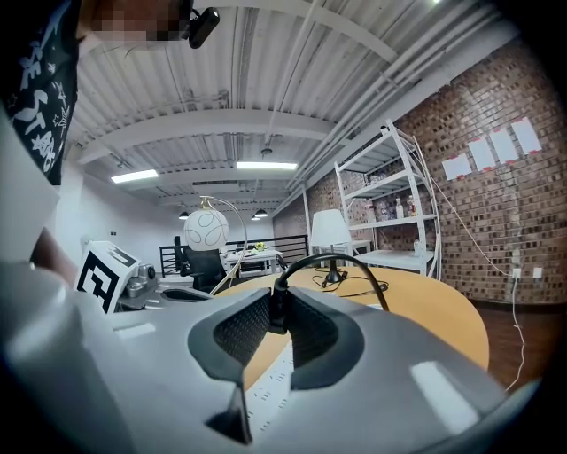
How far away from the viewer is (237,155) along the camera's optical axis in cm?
262.3

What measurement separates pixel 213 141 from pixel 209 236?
2595 millimetres

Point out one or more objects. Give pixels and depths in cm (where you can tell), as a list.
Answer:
- black plug (277, 310): 9.8 cm
- strip (266, 390)

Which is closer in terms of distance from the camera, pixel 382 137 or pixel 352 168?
pixel 382 137

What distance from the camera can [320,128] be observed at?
179.0cm

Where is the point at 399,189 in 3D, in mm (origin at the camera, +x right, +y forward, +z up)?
(1422, 1320, 420)

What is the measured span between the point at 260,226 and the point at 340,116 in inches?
171.64

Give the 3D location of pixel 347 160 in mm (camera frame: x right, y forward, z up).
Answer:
(1133, 2110, 1125)

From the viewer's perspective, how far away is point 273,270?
207.3 cm

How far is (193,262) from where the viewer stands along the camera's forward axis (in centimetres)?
141.7

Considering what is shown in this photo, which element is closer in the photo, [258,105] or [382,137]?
[382,137]

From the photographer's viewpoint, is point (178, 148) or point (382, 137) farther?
point (178, 148)

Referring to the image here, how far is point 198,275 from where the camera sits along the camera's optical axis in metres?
1.059

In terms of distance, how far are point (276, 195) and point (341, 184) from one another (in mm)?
3103

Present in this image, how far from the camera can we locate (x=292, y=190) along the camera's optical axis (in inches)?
167.31

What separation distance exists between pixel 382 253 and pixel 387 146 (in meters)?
1.238

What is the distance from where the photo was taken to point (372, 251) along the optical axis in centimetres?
162.3

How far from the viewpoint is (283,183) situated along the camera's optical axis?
4.013 meters
